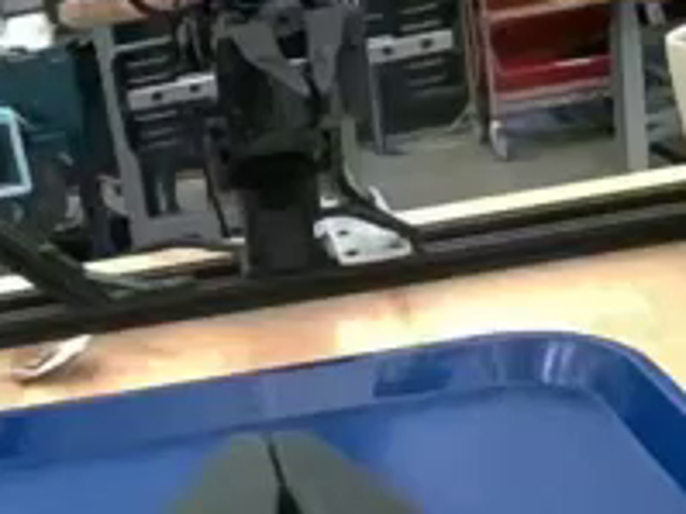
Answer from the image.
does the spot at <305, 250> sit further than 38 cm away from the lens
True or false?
true
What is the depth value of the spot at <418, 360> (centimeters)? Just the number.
59.8
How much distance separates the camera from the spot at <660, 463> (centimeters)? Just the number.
50.1
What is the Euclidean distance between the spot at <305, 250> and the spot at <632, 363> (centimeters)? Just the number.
27.5
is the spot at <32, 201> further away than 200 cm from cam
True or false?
true
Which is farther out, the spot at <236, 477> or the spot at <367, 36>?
spot at <367, 36>
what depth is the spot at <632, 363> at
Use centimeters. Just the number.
55.7
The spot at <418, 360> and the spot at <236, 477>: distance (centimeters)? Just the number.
50.8
